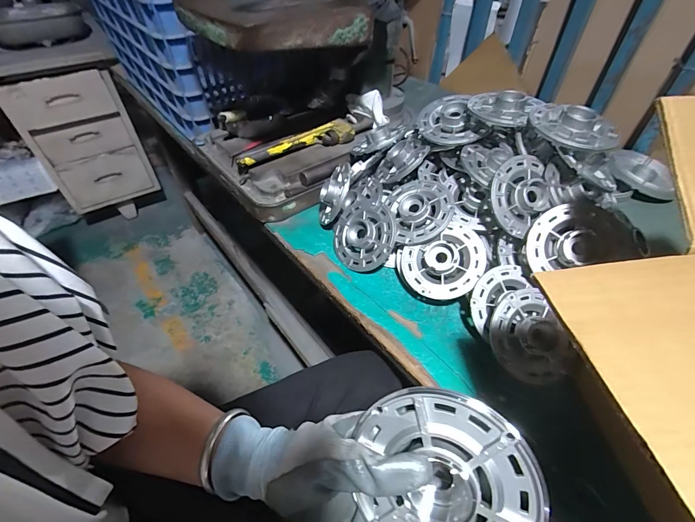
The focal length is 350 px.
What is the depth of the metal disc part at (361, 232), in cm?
53.1
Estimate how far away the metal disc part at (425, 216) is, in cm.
51.7
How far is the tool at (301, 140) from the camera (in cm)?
65.9
